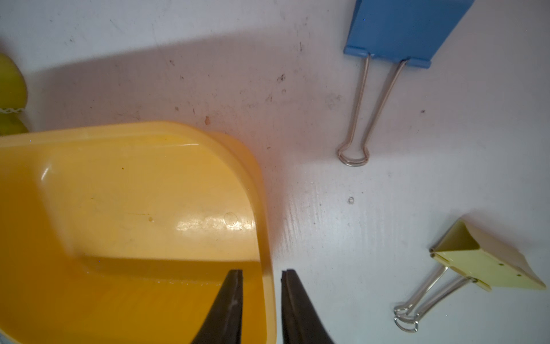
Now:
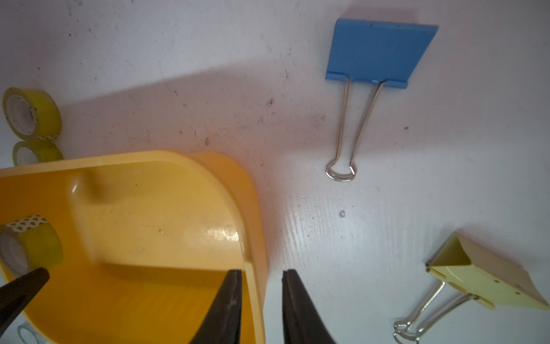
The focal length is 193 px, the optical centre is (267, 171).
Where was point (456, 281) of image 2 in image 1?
[457, 265]
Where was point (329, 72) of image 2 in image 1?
[349, 47]
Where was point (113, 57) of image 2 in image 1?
[94, 15]
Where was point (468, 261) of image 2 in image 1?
[477, 246]
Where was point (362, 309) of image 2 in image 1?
[364, 296]
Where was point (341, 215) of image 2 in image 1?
[350, 201]
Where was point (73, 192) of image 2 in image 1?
[45, 174]
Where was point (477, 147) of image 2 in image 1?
[490, 133]
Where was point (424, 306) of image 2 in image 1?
[425, 290]
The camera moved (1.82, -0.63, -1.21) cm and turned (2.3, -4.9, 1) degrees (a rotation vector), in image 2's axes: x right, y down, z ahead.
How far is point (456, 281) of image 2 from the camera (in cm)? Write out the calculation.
Same point in image 1: (457, 265)
Lens distortion: small, but non-square pixels can throw off triangulation
Depth by eye ≈ 14.2 cm
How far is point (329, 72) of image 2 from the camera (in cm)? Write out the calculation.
Same point in image 1: (349, 47)
Lens distortion: small, but non-square pixels can throw off triangulation
Depth by eye ≈ 13.0 cm
